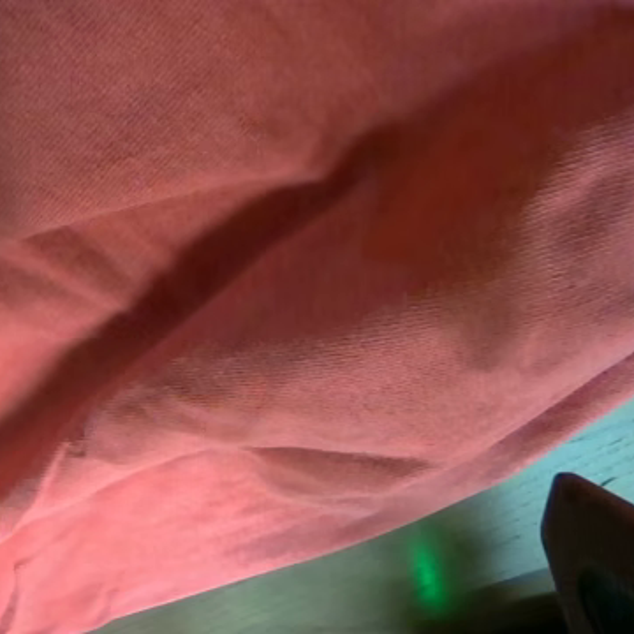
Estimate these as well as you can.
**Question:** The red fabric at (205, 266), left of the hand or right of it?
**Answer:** The answer is left.

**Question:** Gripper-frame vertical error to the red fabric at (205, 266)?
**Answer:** Move the gripper 0.025 m up.

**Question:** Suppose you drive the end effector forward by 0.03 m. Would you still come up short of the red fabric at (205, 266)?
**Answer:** yes

